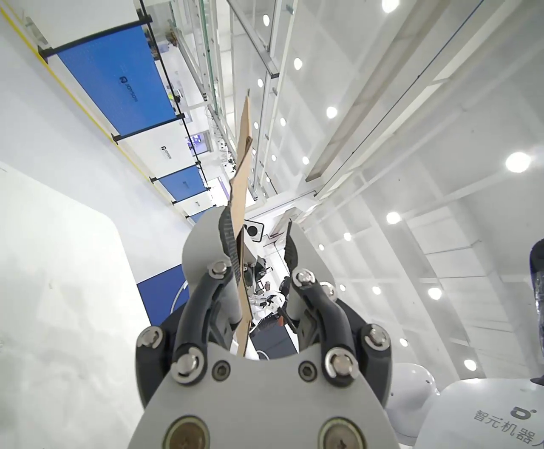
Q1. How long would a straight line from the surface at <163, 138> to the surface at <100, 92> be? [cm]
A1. ~110.5 centimeters

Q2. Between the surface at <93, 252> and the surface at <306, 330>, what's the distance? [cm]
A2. ~59.8 centimeters

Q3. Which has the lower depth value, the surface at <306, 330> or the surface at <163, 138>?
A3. The surface at <306, 330>

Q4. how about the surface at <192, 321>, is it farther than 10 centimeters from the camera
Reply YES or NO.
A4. NO

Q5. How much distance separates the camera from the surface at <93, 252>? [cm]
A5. ~48.5 centimeters

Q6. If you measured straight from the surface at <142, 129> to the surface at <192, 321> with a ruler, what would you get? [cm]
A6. ~385.1 centimeters

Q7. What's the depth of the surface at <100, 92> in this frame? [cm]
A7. ~232.3 centimeters

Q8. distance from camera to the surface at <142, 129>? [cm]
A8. ~304.7 centimeters

